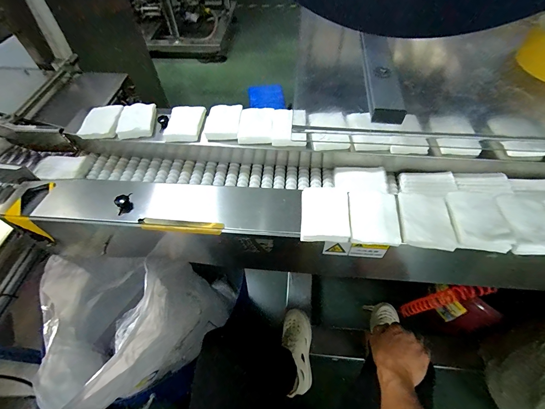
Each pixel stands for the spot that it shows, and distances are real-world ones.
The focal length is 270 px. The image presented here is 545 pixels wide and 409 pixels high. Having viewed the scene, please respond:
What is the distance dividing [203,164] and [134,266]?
19.30 inches

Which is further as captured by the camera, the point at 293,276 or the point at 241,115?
the point at 293,276

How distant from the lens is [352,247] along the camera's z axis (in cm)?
45.4

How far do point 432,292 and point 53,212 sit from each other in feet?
3.894

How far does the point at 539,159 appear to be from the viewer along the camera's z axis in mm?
533

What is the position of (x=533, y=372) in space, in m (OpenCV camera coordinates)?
(0.631, 0.406, 0.658)

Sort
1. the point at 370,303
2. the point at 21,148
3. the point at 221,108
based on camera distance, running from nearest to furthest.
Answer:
the point at 221,108 → the point at 21,148 → the point at 370,303

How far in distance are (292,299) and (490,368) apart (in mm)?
671

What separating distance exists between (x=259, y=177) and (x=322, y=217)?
21.1 cm

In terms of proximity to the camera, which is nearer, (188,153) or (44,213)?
(44,213)

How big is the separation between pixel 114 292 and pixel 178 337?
0.391 metres

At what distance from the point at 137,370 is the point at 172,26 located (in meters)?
2.656

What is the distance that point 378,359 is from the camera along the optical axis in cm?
52.5

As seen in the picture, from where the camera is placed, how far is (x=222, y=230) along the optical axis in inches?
17.80

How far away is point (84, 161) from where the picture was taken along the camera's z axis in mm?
612

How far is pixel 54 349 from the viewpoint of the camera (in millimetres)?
580

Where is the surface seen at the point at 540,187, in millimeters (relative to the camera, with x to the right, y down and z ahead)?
(512, -32, 520)

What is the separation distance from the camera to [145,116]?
59.2 centimetres

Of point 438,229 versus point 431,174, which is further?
point 431,174

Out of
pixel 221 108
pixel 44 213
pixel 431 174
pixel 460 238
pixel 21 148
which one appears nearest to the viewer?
pixel 460 238

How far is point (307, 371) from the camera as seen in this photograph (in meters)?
0.938

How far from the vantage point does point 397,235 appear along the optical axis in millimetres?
420

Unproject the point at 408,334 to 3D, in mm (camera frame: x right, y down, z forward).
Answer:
(273, 260, 545)
